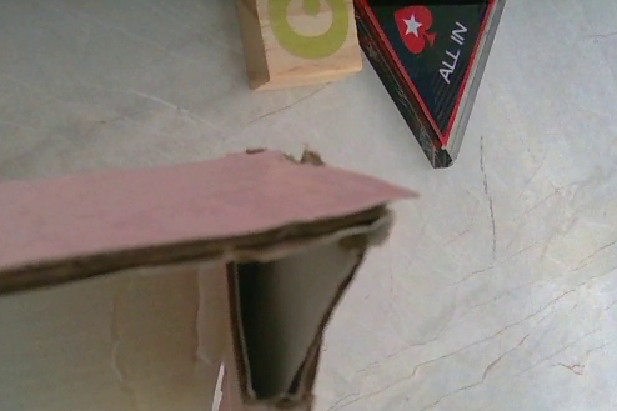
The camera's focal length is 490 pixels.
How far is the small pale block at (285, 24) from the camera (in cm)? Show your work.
Physical size ~ 3.2 cm
Opposite edges: (241, 32), (354, 13)
Apparent size = sqrt((354 - 241)**2 + (32 - 13)**2) = 115 px
Depth = focal length * physical size / apparent size = 490 * 3.2 / 115 = 13.6 cm
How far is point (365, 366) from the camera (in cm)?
16.8
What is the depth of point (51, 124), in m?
0.124
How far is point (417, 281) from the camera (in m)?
0.173
